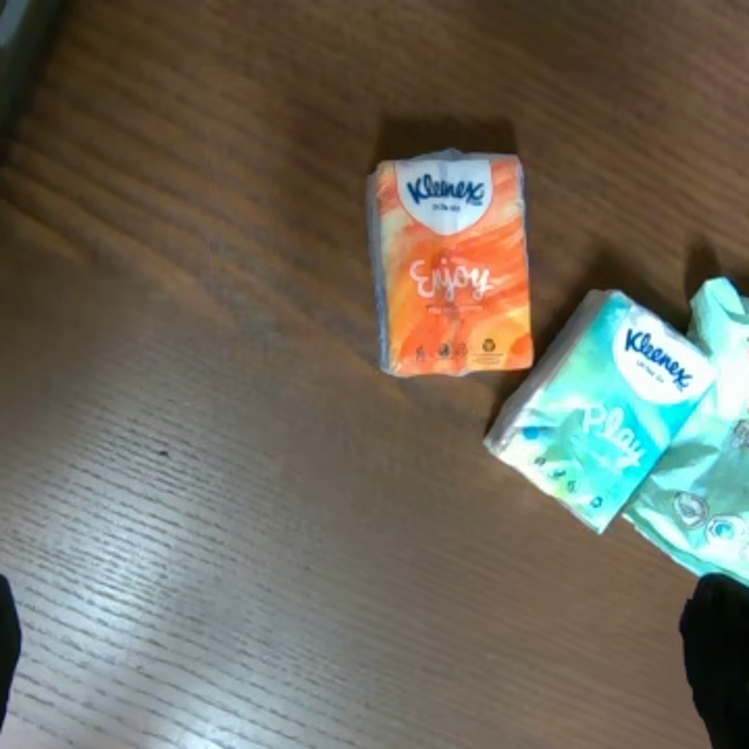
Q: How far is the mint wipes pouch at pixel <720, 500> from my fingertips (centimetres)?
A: 20.8
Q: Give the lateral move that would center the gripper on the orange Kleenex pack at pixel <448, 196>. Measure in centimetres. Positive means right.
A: 3.6
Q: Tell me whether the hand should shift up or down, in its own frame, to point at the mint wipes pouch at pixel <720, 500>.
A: down
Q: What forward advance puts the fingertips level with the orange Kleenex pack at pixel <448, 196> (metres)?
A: 0.163
